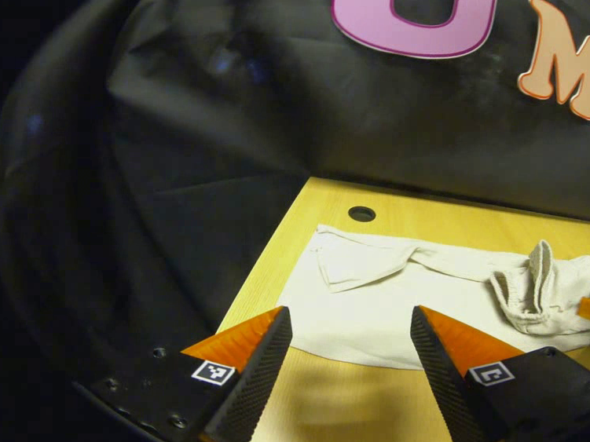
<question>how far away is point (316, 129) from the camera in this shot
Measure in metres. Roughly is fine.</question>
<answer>0.48</answer>
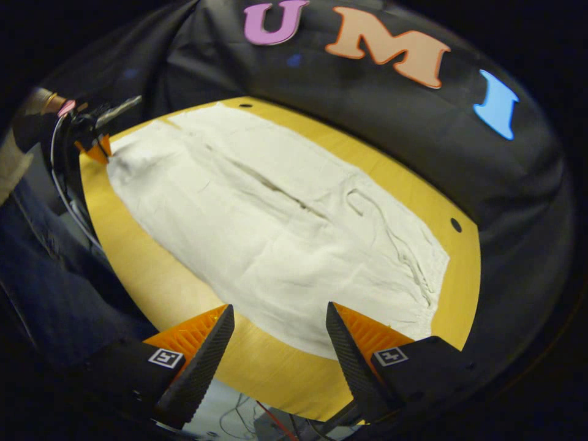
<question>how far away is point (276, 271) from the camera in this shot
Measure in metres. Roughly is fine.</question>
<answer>0.24</answer>
